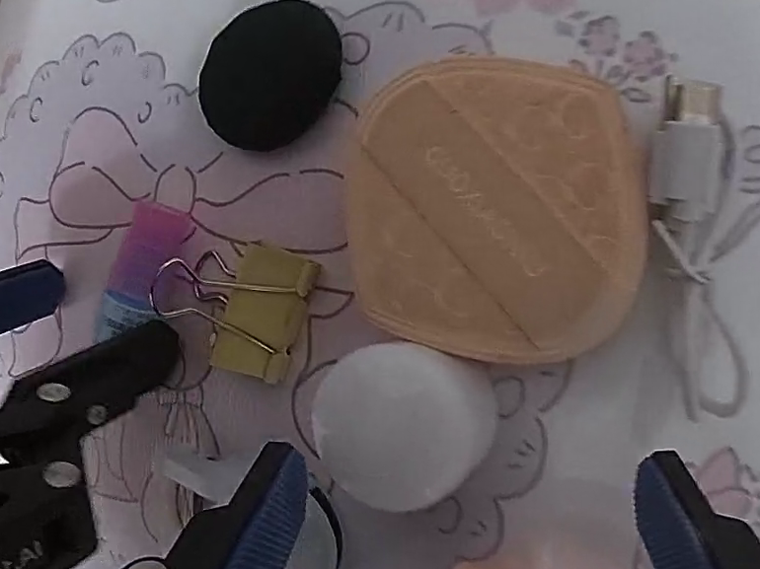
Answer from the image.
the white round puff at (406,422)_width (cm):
3.7
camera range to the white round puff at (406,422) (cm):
11.7
